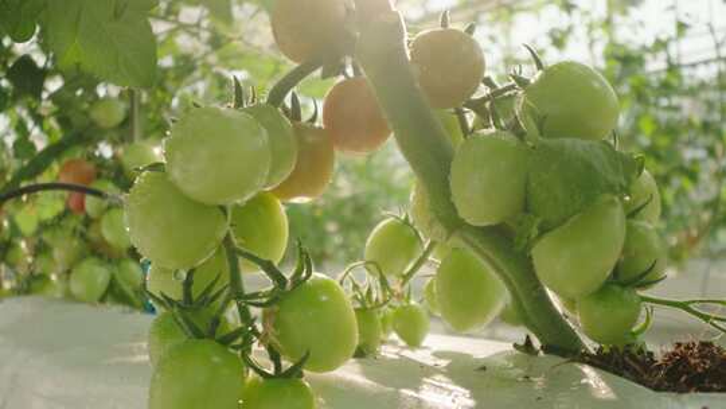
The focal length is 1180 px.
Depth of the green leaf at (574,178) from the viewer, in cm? 44.7 centimetres from the camera.
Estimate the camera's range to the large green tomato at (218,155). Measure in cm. Close to 43.5 centimetres.
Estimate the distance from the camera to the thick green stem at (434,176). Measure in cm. About 49.1 centimetres.
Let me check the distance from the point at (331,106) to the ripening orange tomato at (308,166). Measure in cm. Somewhere around 4.7 centimetres.
